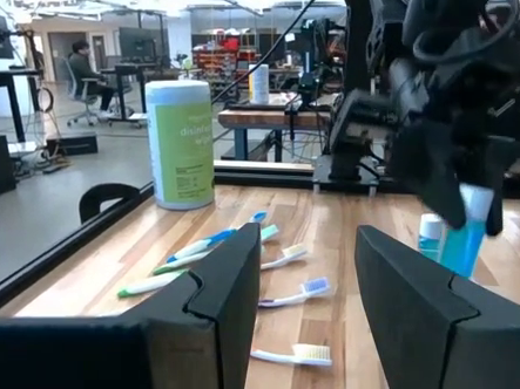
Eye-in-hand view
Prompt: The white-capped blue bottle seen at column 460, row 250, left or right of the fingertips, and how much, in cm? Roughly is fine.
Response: 14 centimetres to the right or so.

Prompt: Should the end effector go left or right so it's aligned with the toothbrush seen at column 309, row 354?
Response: Right.

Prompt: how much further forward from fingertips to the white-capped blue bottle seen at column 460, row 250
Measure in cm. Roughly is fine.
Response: Still 17 centimetres.

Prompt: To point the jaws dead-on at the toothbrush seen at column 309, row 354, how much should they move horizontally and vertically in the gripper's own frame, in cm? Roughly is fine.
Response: The gripper should go 3 centimetres to the right and 25 centimetres down.

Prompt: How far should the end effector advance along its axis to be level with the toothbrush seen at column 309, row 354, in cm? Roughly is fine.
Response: That'd be 21 centimetres.

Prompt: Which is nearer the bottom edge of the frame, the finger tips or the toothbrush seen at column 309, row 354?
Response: The toothbrush seen at column 309, row 354 is nearer the bottom of the frame than the finger tips.

